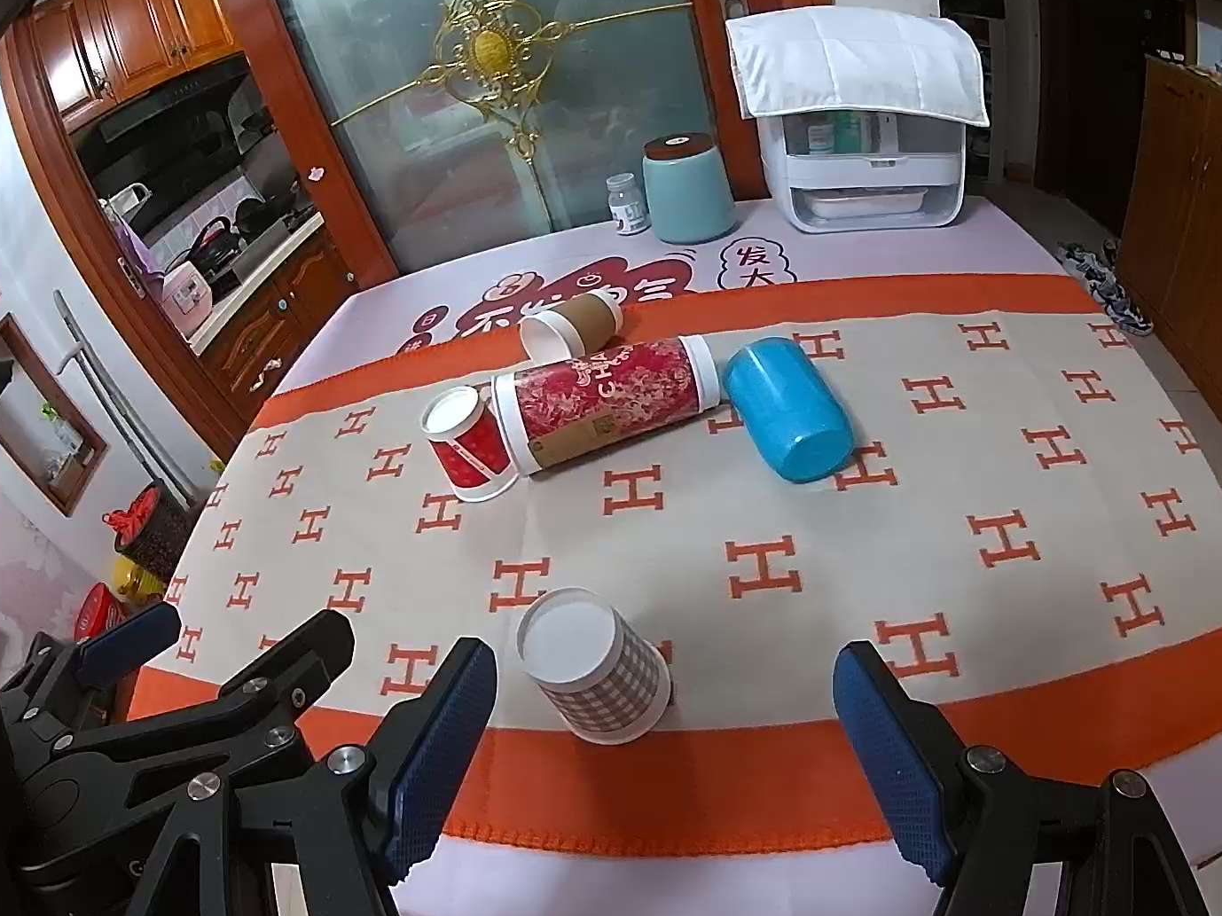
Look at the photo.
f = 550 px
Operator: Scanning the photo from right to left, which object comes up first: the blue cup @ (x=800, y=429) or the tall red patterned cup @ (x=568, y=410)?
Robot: the blue cup
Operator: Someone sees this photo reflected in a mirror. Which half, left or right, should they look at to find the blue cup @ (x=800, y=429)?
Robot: left
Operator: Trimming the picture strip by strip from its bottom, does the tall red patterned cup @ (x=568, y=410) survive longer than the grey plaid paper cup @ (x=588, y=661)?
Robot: yes
